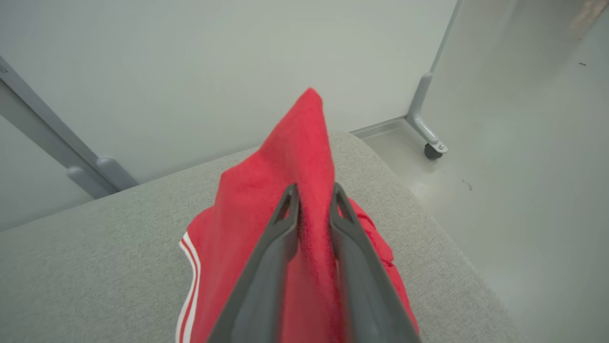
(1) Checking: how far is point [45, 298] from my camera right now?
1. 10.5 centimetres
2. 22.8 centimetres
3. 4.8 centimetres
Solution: 2
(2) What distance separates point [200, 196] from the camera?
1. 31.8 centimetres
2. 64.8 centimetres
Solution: 1
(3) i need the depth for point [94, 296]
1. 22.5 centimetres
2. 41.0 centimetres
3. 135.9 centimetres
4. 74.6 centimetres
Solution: 1
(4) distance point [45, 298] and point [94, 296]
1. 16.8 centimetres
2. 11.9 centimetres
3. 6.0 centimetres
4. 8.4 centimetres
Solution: 3
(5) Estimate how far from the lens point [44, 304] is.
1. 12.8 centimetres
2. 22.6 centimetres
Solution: 2
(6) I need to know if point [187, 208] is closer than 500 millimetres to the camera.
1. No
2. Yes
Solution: 2
